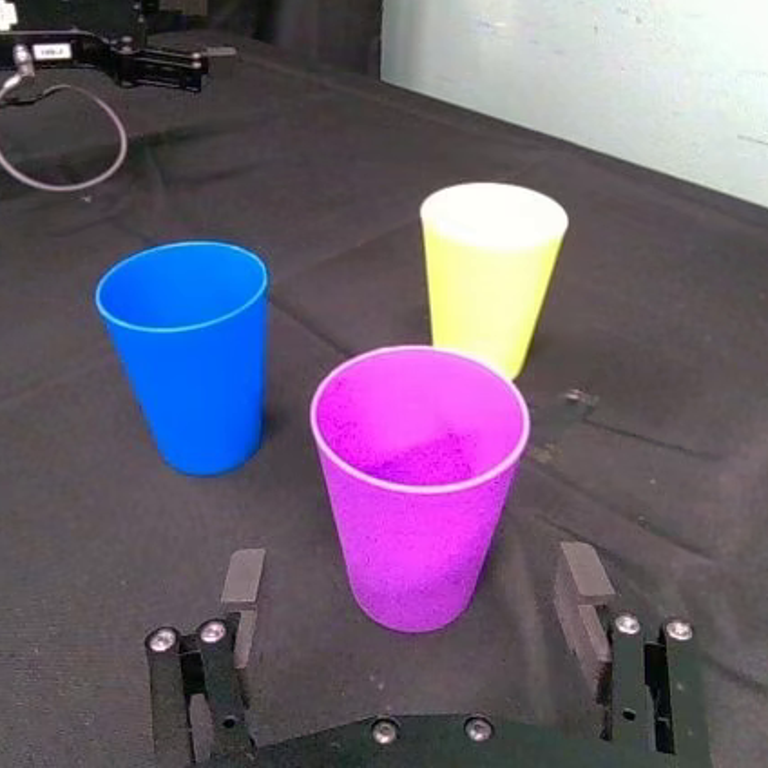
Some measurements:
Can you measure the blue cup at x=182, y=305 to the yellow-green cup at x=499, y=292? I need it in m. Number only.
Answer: 0.135
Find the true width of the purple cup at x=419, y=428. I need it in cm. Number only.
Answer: 5.6
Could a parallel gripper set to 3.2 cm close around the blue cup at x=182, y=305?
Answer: No.
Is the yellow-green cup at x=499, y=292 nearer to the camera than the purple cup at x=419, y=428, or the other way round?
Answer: purple cup
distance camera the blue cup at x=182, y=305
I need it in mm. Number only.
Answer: 305
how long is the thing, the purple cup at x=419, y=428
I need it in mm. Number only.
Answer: 89
